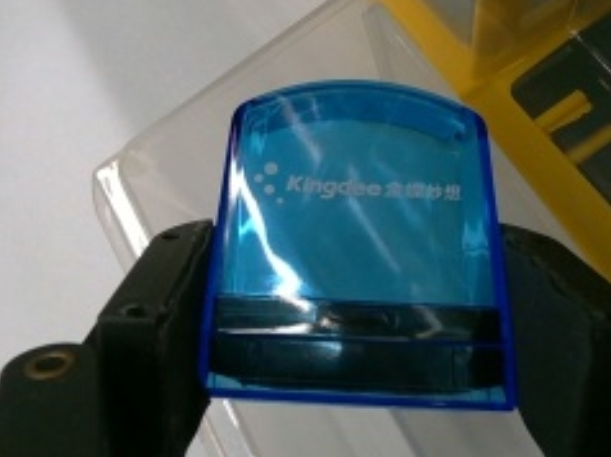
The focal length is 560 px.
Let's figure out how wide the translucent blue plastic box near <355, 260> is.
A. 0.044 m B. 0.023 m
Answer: A. 0.044 m
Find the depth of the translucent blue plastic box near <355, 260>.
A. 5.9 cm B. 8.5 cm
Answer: B. 8.5 cm
